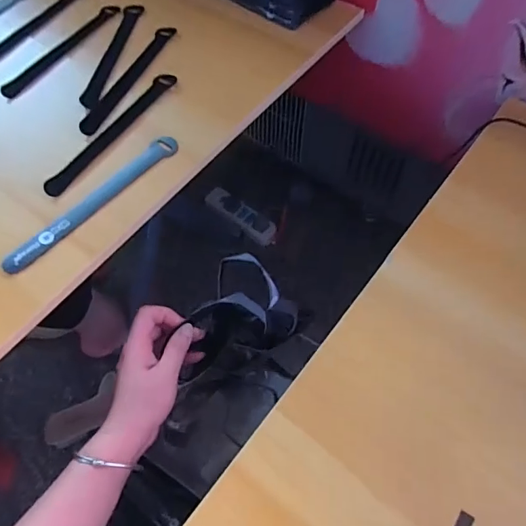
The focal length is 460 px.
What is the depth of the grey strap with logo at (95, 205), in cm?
42.8
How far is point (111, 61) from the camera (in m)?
0.559
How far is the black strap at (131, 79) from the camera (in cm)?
53.2
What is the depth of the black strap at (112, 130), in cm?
48.2
